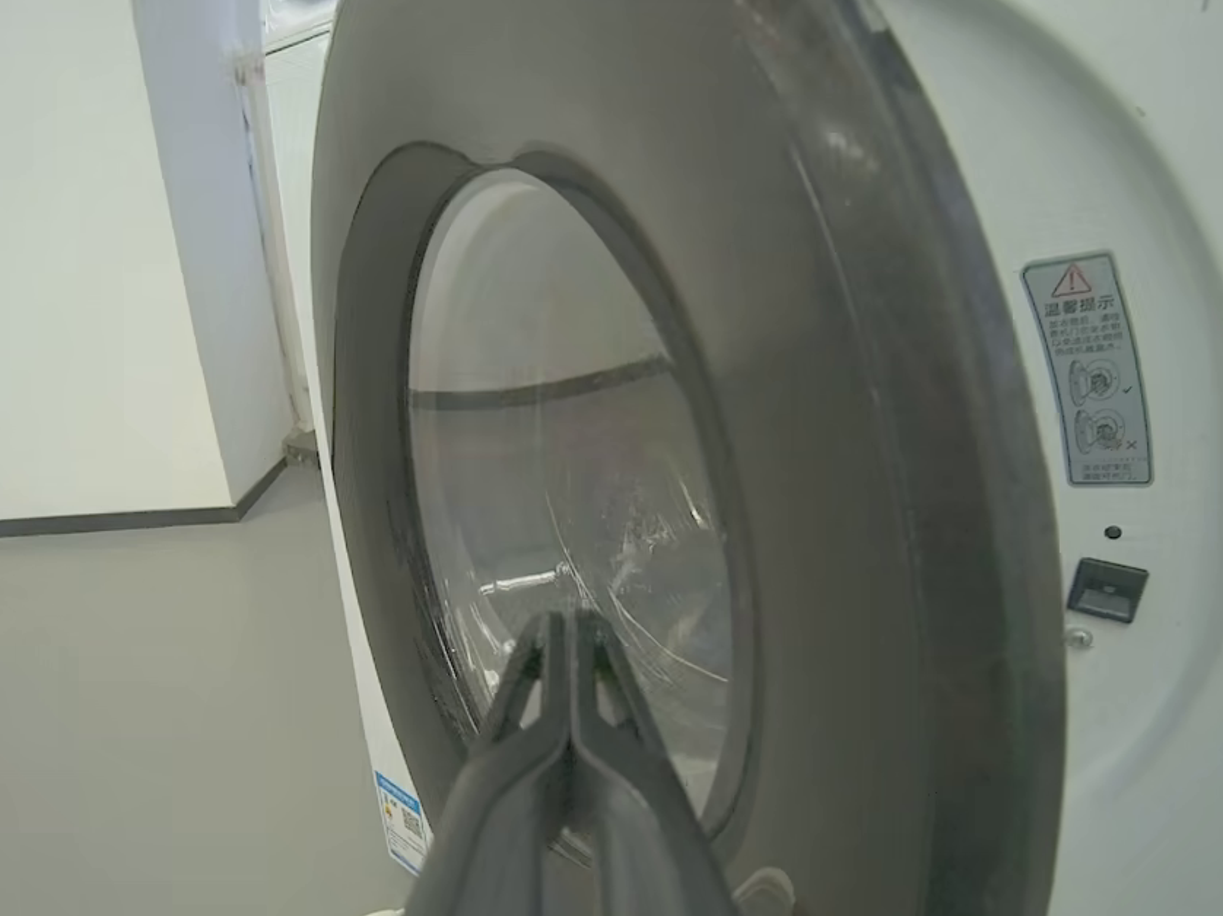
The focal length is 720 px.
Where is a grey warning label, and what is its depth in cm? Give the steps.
Location: (1089, 369)
Edge pixels: (1066, 258), (1118, 484)
Apparent size = √((1118 - 1066)² + (484 - 258)²) = 232 px
Actual size ≈ 7.8 cm
Depth = focal length · actual size / apparent size = 720 · 7.8 / 232 = 24.2 cm
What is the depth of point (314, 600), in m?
1.263
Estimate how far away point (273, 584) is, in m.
1.330
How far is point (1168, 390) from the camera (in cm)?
22.2
